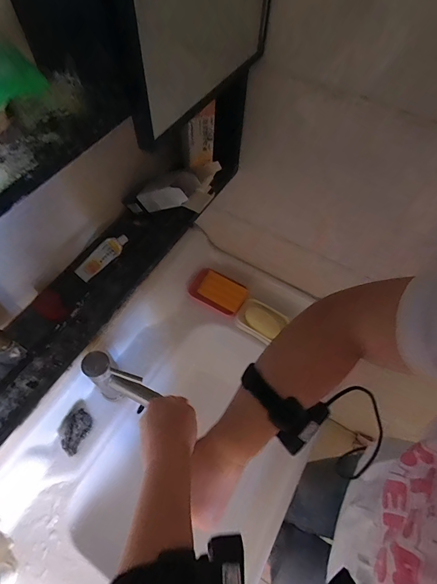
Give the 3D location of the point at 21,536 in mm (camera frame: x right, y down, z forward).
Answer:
(-340, 422, 559)

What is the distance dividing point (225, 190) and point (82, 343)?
424 millimetres

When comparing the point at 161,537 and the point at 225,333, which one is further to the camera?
the point at 225,333

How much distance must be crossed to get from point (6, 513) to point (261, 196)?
72.9cm

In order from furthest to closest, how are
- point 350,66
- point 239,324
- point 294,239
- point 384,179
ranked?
point 239,324 > point 294,239 > point 384,179 > point 350,66

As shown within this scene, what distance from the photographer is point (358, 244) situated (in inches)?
23.15

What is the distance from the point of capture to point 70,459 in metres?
0.618

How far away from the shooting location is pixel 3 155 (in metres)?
0.243

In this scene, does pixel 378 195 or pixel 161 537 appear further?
pixel 378 195

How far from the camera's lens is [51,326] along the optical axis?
1.384 feet

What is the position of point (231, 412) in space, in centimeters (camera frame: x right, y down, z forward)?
(1.5, 14.2, 38.3)

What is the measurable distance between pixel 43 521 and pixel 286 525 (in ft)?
2.522

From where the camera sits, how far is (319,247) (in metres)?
0.644

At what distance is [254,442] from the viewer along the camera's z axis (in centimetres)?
38.5

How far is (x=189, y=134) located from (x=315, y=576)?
0.858 metres

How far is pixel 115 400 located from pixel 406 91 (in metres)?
0.689

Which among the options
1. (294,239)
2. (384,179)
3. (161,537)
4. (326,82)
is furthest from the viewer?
(294,239)

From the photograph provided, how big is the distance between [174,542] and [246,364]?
0.490m

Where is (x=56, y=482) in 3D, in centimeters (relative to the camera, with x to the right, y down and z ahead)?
(-30.1, 35.3, 60.1)

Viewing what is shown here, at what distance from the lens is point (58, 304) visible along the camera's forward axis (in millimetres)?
430

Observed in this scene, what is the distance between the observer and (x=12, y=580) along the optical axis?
526mm

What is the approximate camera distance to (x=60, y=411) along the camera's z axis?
643 mm

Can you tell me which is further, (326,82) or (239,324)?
(239,324)
